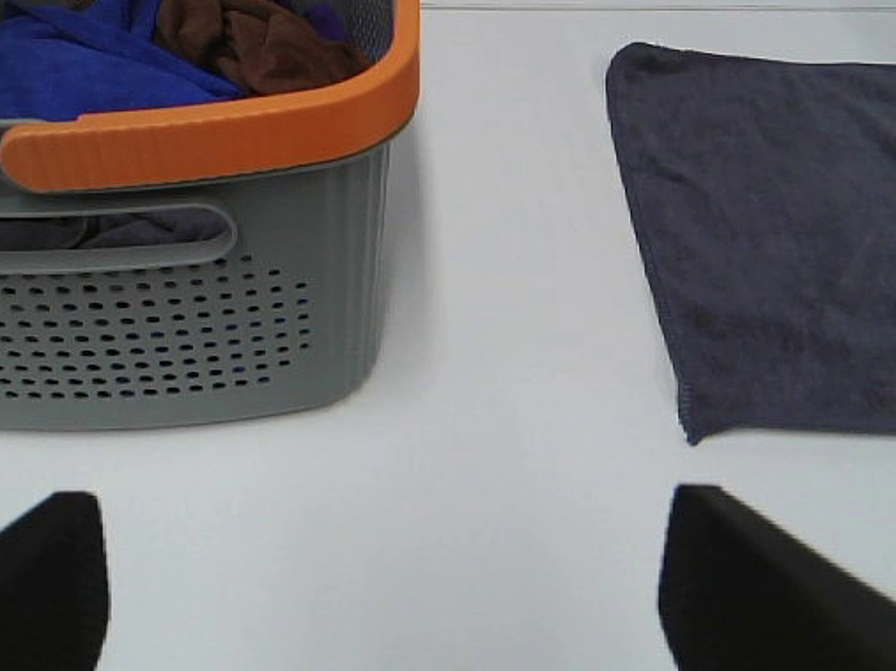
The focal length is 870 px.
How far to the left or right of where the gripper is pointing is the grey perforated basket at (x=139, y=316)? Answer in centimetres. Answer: 9.6 to the left
